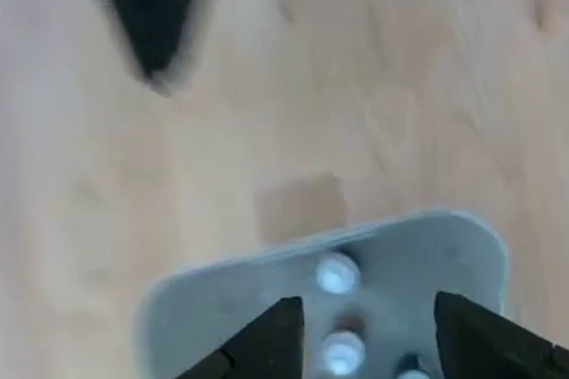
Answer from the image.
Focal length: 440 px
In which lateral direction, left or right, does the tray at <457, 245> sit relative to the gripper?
right
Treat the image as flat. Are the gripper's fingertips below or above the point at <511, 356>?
above
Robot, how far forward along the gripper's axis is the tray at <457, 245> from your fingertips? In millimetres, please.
100
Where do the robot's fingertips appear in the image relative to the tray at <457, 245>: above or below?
below
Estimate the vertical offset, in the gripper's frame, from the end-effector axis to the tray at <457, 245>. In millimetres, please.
down 24
